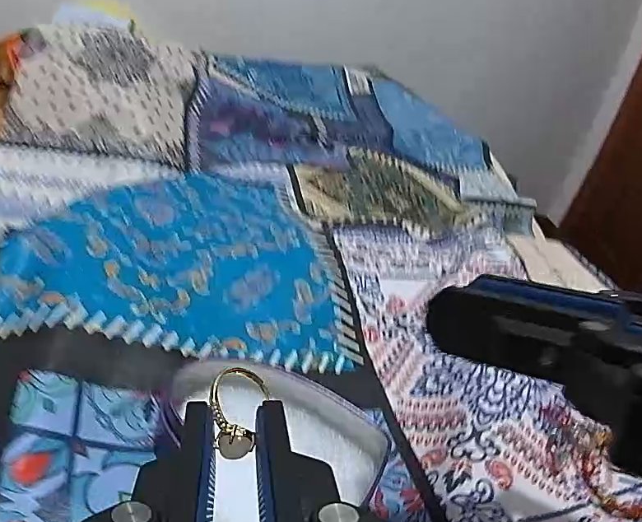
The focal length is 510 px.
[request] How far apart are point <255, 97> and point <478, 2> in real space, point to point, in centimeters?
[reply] Just about 127.3 cm.
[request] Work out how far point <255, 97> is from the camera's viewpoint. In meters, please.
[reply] Estimated at 0.714 m.
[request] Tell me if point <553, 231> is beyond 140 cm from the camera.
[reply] Yep
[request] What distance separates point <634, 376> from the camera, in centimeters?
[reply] Depth: 7.8 cm.
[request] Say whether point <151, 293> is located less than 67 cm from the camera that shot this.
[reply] Yep
